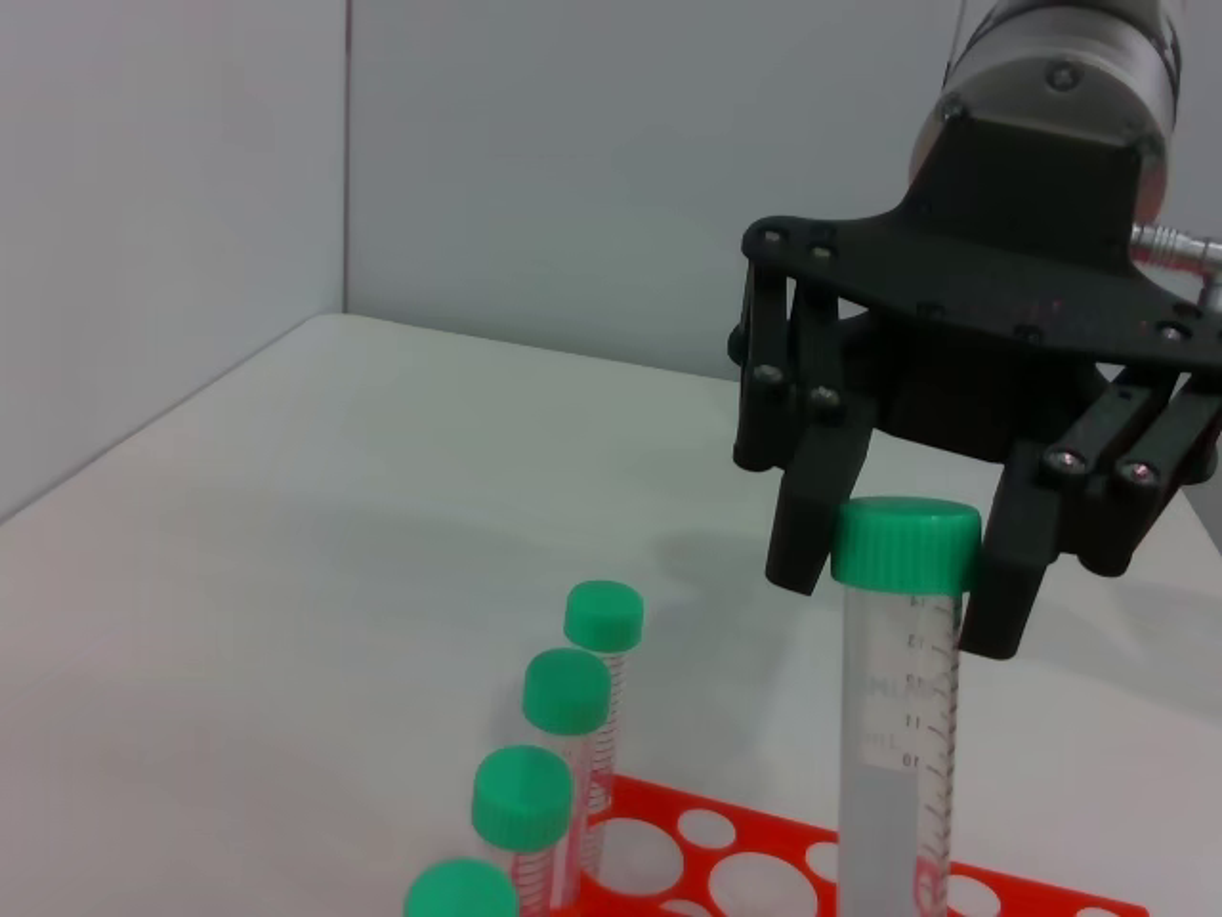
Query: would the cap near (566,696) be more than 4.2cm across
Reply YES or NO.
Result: NO.
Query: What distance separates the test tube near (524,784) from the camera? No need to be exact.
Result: 24cm.
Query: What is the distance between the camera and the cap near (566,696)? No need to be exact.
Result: 27cm.
